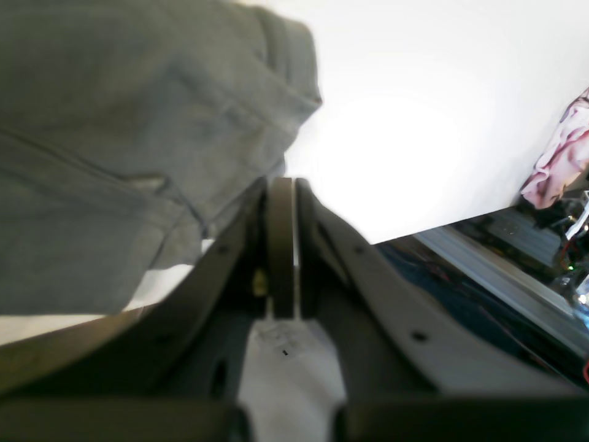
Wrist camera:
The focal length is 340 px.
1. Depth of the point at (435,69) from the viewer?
327mm.
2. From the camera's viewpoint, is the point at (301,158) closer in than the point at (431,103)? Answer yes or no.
Yes.
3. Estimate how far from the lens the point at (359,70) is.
257mm.
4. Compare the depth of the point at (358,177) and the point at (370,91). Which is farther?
The point at (358,177).
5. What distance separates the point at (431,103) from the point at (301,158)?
180mm.
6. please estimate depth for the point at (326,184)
312mm.
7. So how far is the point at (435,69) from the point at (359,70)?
116mm.
